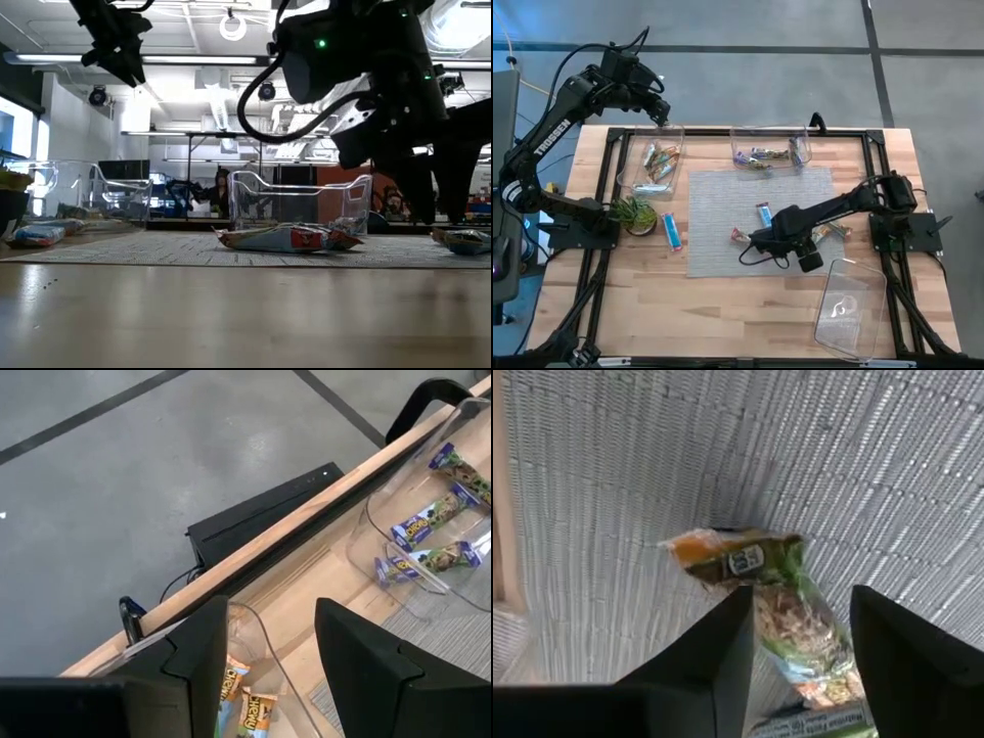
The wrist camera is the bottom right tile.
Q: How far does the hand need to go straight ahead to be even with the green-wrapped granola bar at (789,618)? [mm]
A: 14
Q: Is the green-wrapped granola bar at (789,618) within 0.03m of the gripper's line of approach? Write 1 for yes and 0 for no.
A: 1
